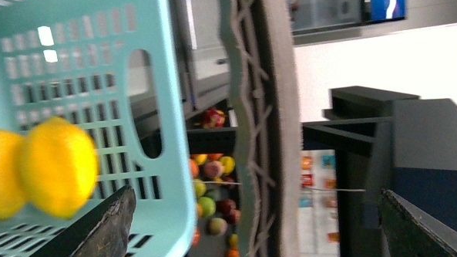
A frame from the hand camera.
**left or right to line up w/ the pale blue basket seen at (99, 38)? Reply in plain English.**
Relative to the gripper, the pale blue basket seen at (99, 38) is on the left.

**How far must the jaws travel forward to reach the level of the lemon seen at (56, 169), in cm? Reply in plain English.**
Measured along the approach axis, the fingertips are short of the lemon seen at (56, 169) by 14.8 cm.

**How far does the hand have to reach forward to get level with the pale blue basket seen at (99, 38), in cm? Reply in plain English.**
Only counting the approach direction, the pale blue basket seen at (99, 38) is forward of the fingertip plane by 24.3 cm.

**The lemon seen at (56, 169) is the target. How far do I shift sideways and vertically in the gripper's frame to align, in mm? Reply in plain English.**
The sideways and vertical offset from the gripper's axis to the lemon seen at (56, 169) is 166 mm to the left and 98 mm down.

